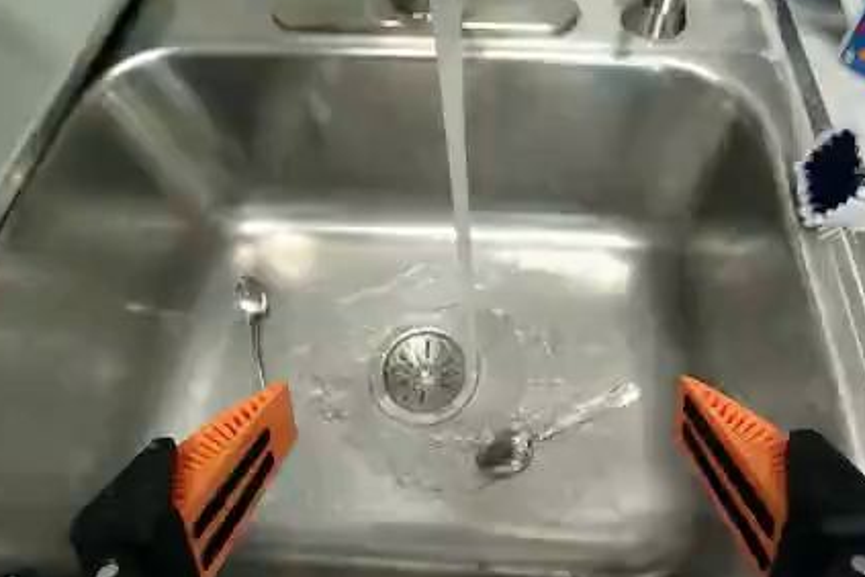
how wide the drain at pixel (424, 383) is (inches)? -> 3.9 in
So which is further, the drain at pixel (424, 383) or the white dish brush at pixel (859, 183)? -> The drain
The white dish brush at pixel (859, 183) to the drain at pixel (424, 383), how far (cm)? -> 39.3 cm
